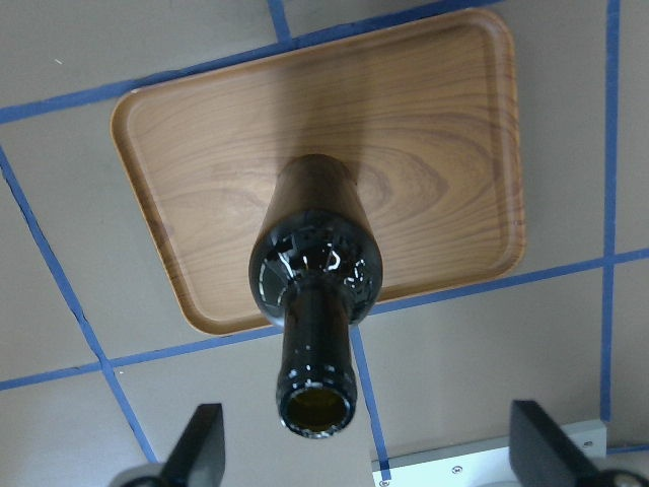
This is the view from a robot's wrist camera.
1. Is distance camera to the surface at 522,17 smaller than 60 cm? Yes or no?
yes
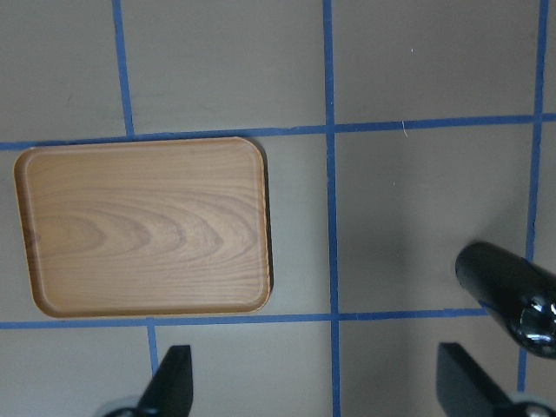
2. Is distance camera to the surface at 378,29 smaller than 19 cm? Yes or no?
no
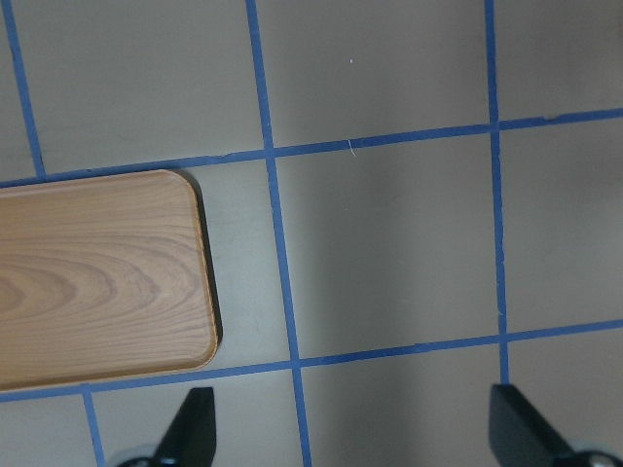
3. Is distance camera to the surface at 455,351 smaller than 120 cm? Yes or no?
yes
